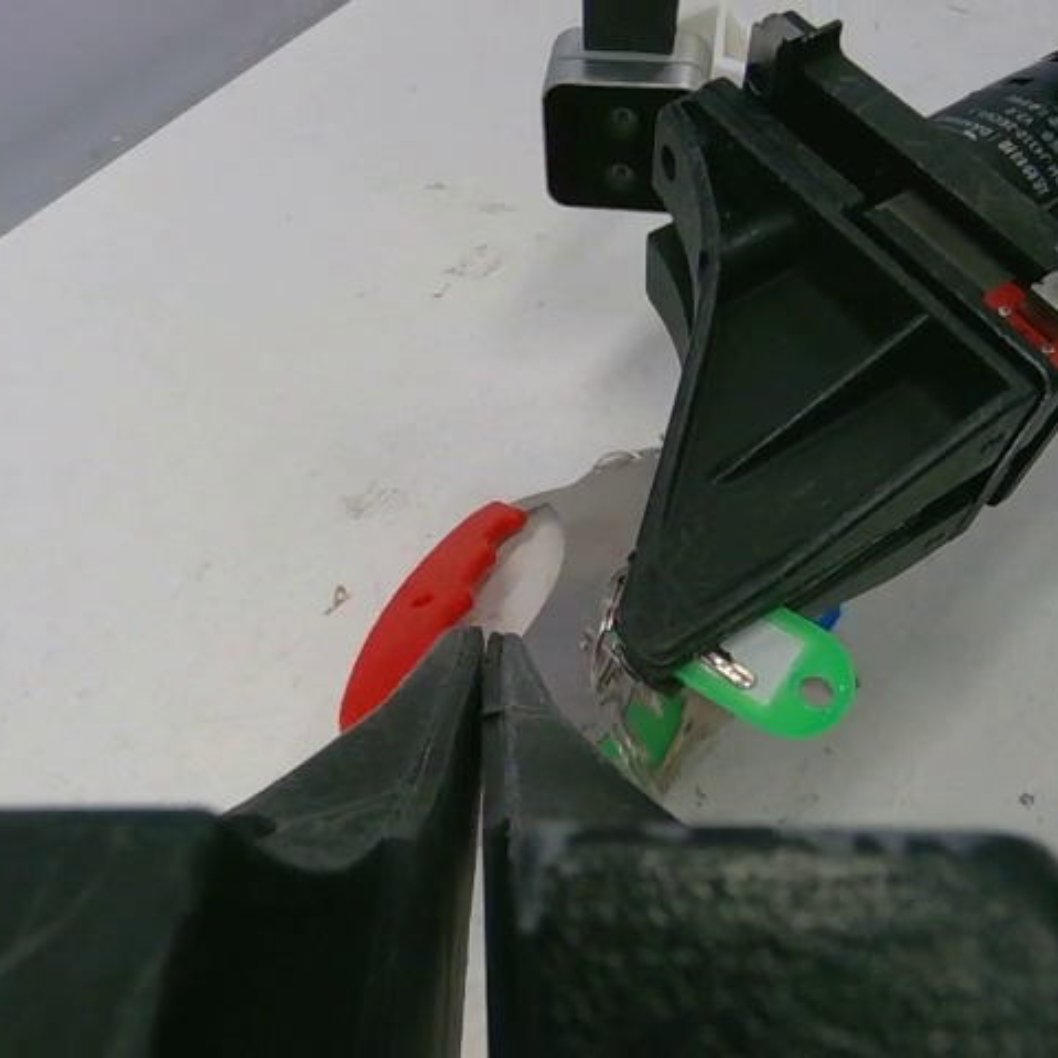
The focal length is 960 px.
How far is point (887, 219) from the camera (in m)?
0.18
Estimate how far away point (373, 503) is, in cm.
33.6
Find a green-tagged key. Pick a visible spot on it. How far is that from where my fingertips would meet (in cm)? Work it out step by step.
Where the fingertips would meet: pixel (484, 649), depth ~ 14.9 cm
Green-tagged key: pixel (779, 671), depth ~ 16.7 cm
Forward = object depth - fingertip depth = 16.7 - 14.9 = 1.8 cm
Right of the fingertips ~ 5.1 cm
Down from the fingertips ~ 0.6 cm
Total distance = sqrt(forward**2 + right**2 + down**2) = sqrt(1.8**2 + 5.1**2 + 0.6**2) = 5.4 cm
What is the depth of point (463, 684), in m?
0.12
